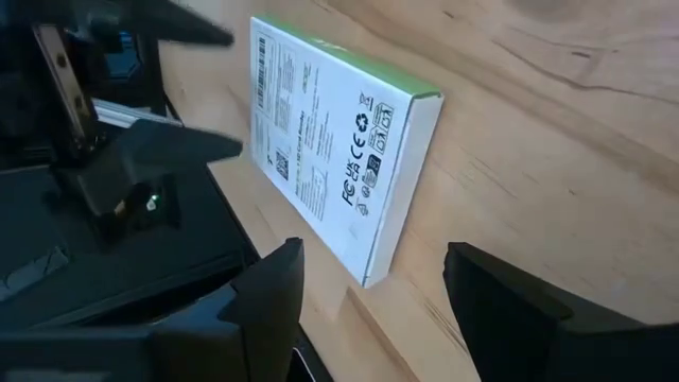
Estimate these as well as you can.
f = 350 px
**Question:** Which side of the fingers is the white card-reader box seen at (345, 113) on, and how far over? A rough figure will do.
**Answer:** 10 mm left

**Question:** For the tool to point directly at the white card-reader box seen at (345, 113), does it move up or down in the camera picture?
**Answer:** Up

**Question:** How far in front of the end effector tip, along its axis, is the white card-reader box seen at (345, 113)? A rough figure will do.
**Answer:** 15 mm

